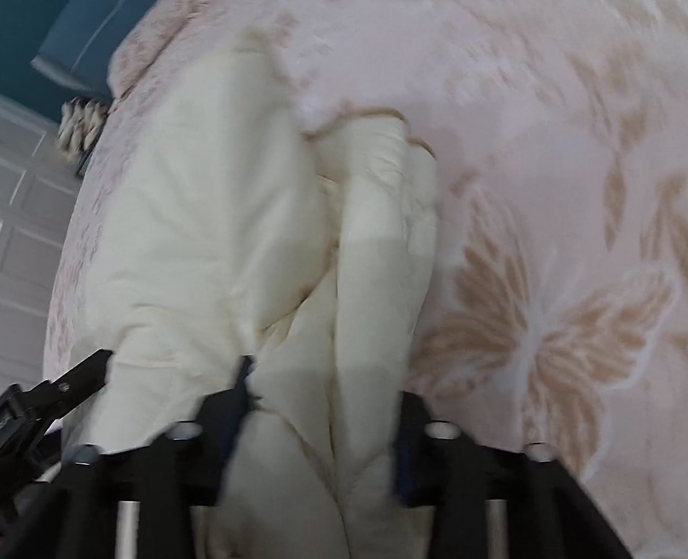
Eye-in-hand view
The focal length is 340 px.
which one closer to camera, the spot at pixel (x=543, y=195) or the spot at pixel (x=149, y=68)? the spot at pixel (x=543, y=195)
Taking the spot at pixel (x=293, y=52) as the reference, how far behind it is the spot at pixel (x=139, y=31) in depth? 596 mm
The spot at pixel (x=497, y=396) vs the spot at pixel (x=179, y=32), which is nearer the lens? the spot at pixel (x=497, y=396)
